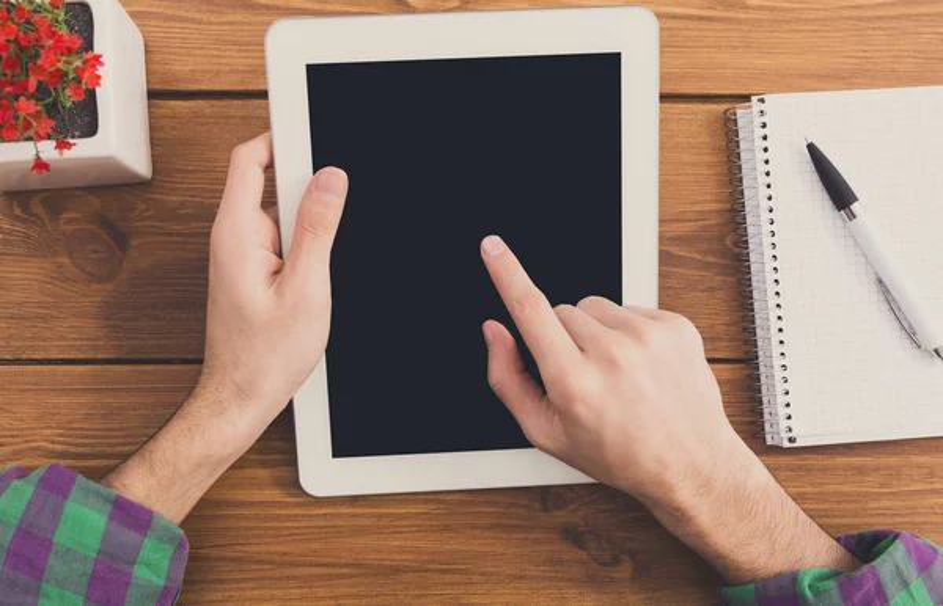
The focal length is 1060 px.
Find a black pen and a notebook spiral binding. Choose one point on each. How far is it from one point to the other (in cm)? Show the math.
Black pen: at (879, 259), depth ≈ 54.3 cm
Notebook spiral binding: at (759, 264), depth ≈ 55.0 cm
Gap across the image ≈ 5.9 cm
Depth gap = 55.0 - 54.3 = 0.7 cm
Distance = √(gap across the image² + depth gap²) = √(5.9² + 0.7²) = 5.9 cm
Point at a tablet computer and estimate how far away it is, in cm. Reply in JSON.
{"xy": [431, 215], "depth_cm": 52.0}
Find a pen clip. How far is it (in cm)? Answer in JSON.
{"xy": [898, 313], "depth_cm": 55.0}
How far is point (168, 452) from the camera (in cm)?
51.5
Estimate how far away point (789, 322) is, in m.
0.549
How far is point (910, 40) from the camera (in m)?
0.564
